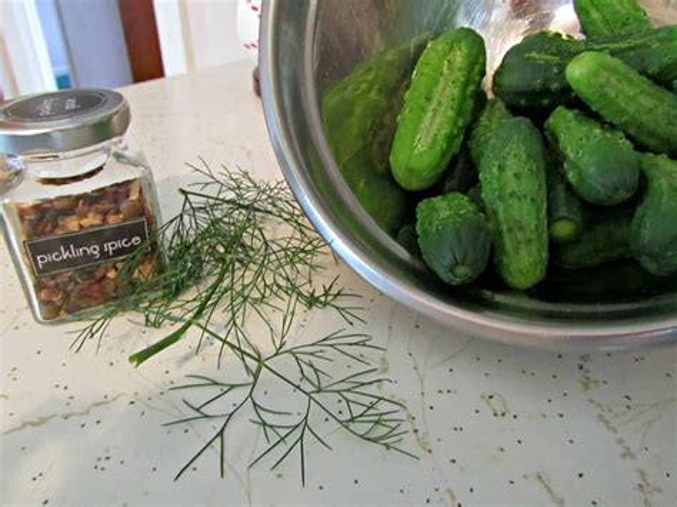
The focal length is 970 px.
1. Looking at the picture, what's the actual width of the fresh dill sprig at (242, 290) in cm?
Just about 9.0 centimetres.
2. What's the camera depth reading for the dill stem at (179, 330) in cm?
About 35.9 centimetres.
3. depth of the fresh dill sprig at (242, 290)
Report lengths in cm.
The depth is 38.1 centimetres.
